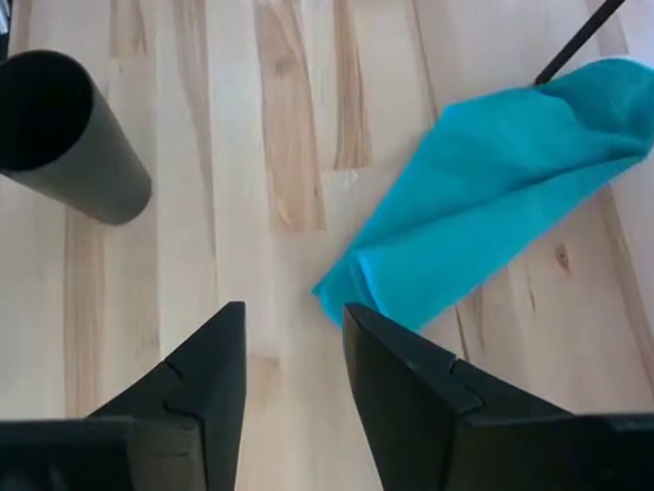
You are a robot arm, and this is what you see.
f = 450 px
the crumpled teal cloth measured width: 0.11 m
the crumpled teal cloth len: 0.30 m
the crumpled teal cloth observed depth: 0.34 m
